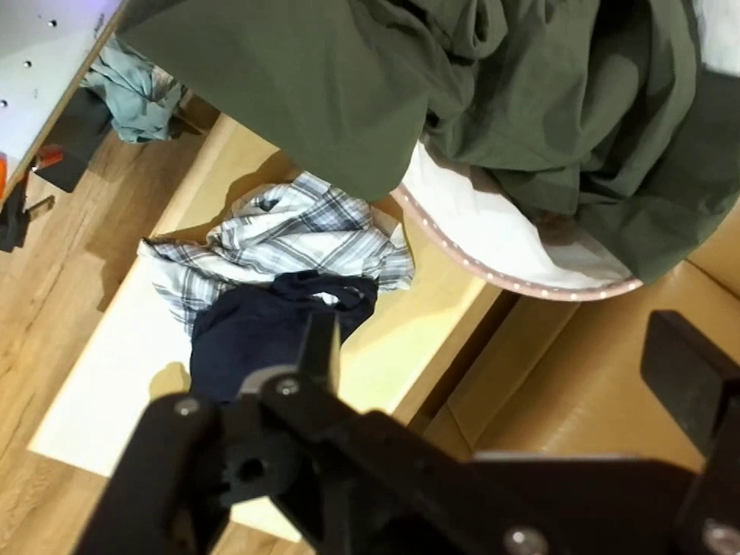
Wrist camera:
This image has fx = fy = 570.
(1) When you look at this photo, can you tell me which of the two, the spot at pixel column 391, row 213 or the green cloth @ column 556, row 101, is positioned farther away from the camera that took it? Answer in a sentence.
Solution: The spot at pixel column 391, row 213 lies farther out.
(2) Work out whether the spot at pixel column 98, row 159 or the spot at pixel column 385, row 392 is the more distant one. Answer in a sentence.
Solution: My answer is the spot at pixel column 98, row 159.
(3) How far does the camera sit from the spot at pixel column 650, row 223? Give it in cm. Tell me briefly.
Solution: Around 49 centimetres.
